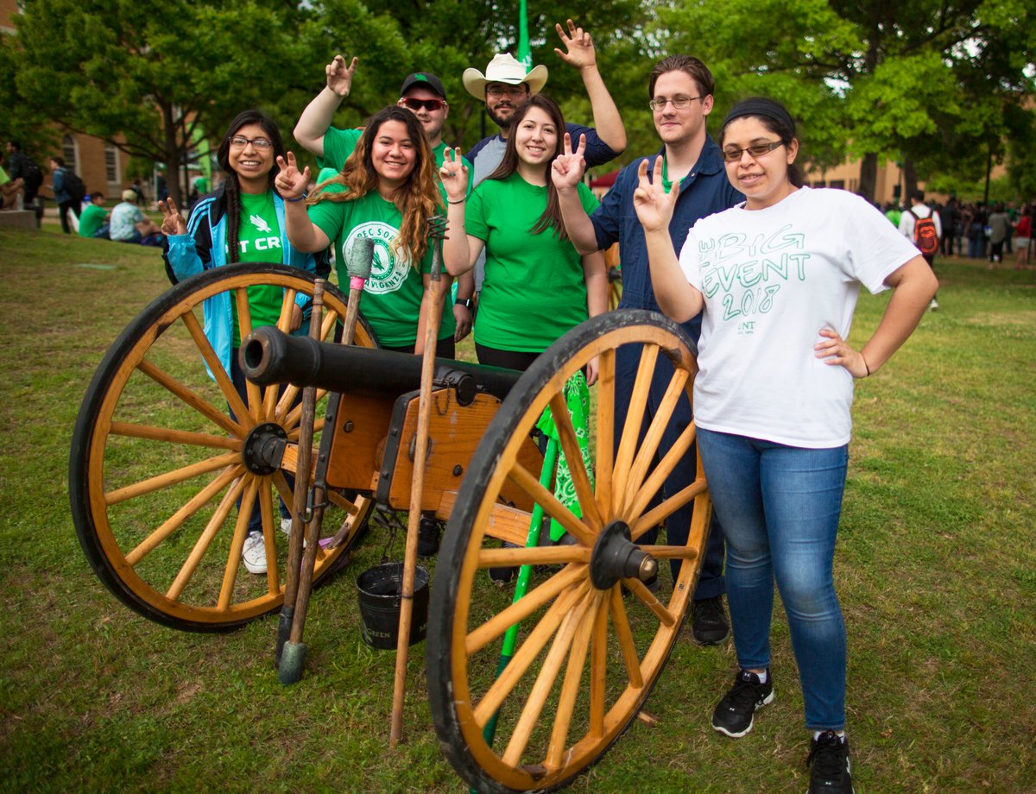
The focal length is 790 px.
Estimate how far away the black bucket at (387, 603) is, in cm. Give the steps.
Edges: (393, 562), (393, 649)
Real size: about 31.6 cm
Size in the image = 649 - 562 = 87 px
Distance = focal length * real size / size in the image = 790 * 31.6 / 87 = 286.9 cm
